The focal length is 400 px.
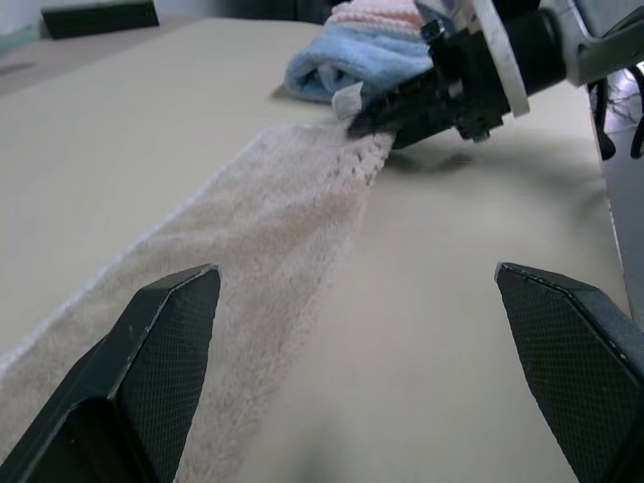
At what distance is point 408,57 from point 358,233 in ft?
0.706

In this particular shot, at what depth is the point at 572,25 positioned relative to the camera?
0.706 ft

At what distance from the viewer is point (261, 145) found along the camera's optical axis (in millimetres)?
306

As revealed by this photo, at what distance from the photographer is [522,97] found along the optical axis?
0.227 m

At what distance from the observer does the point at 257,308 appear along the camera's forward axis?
0.184 m

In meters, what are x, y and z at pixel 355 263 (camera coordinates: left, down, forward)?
(-0.017, 0.011, 0.206)

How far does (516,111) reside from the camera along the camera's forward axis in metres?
0.233

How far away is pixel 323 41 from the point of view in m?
0.382

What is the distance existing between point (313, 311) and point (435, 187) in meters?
0.127

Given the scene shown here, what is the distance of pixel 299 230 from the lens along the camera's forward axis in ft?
0.743

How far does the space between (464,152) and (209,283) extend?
0.248 meters

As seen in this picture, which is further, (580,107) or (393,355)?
(580,107)

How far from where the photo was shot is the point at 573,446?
0.233 feet

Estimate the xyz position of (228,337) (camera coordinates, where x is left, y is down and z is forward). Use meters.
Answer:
(0.040, 0.041, 0.171)

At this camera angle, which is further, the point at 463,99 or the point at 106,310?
the point at 463,99

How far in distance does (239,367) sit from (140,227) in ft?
0.391

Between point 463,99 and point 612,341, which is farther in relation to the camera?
point 463,99

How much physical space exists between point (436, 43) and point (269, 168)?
0.433ft

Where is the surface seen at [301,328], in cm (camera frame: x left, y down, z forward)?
(0.9, 3.8, 17.6)

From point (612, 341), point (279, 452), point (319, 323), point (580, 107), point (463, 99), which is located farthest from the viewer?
point (580, 107)

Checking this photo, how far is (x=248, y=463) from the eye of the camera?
0.439 feet

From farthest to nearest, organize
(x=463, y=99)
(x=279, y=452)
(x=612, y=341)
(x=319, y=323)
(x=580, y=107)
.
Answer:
(x=580, y=107), (x=463, y=99), (x=319, y=323), (x=279, y=452), (x=612, y=341)

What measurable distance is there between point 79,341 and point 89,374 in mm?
132
